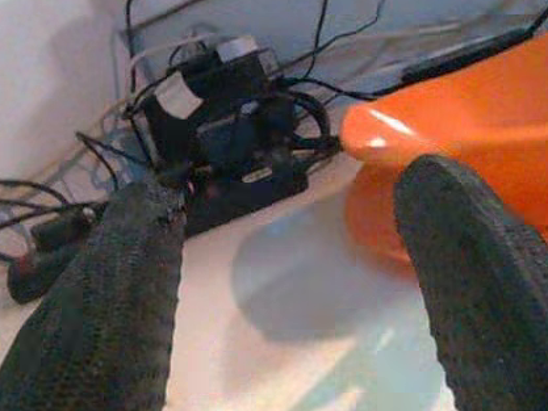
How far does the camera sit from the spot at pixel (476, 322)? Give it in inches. 3 inches
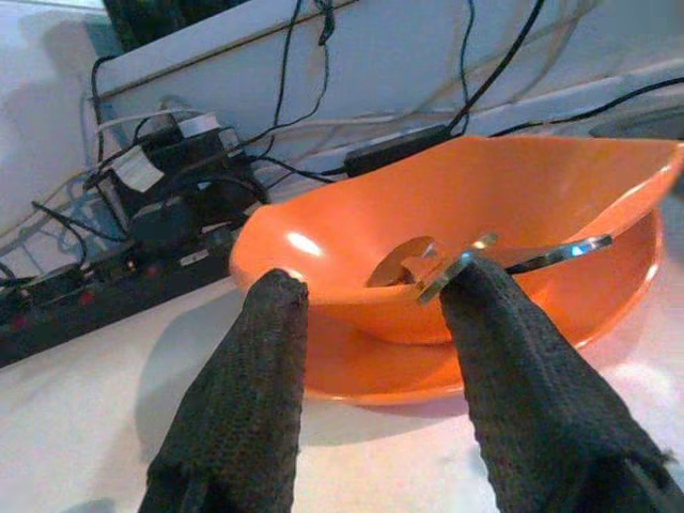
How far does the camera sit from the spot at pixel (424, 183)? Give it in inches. 11 inches
